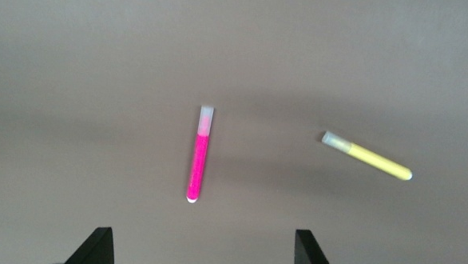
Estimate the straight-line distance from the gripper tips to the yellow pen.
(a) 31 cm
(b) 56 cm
(a)

